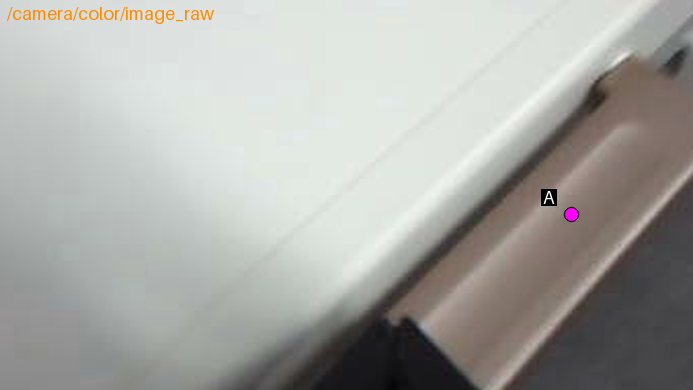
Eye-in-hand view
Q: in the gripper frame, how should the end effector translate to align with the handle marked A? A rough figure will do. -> 0.03 m right, then 0.00 m up
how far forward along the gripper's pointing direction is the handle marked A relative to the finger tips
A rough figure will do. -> about 0.05 m
